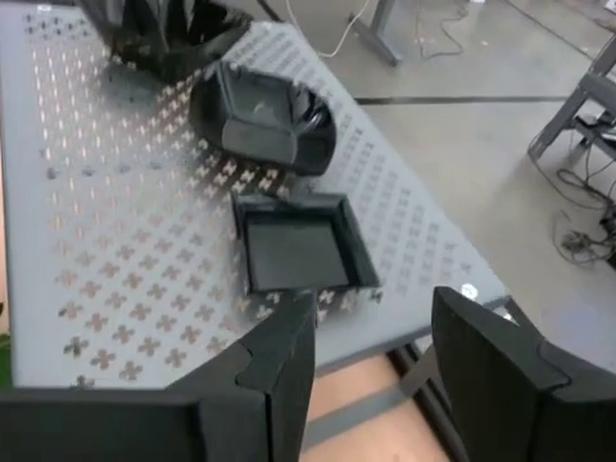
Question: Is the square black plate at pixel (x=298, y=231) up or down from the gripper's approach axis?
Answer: down

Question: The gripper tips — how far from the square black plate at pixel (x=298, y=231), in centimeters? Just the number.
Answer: 11.7

